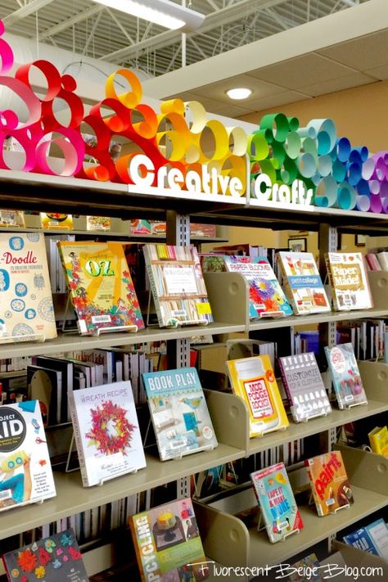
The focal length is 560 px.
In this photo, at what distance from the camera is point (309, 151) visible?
2.69 m

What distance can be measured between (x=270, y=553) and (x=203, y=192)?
1.55 meters

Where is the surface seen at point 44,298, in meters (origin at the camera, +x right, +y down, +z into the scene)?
(-0.50, 0.02, 1.87)

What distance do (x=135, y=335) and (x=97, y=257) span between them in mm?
334

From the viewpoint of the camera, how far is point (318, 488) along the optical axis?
108 inches

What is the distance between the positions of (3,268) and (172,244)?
0.83 m

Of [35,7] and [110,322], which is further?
[35,7]

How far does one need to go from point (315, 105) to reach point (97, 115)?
441cm

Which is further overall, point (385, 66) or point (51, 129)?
point (385, 66)

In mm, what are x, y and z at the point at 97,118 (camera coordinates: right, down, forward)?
(-321, -576, 1871)

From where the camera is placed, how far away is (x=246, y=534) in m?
2.18

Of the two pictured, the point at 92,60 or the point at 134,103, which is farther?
the point at 92,60

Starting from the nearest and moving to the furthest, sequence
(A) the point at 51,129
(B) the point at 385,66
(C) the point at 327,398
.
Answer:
1. (A) the point at 51,129
2. (C) the point at 327,398
3. (B) the point at 385,66

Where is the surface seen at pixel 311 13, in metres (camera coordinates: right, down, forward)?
(1.29, -3.06, 6.19)

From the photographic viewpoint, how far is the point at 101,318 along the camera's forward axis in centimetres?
200

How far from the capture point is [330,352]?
2951 mm

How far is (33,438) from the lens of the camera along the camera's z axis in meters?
1.79

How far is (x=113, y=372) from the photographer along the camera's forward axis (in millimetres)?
2287

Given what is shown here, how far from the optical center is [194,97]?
5578mm

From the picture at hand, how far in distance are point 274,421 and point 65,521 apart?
3.19 ft

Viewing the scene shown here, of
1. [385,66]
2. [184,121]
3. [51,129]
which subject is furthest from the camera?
[385,66]

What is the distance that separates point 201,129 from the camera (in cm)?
221

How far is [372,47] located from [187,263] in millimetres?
3030
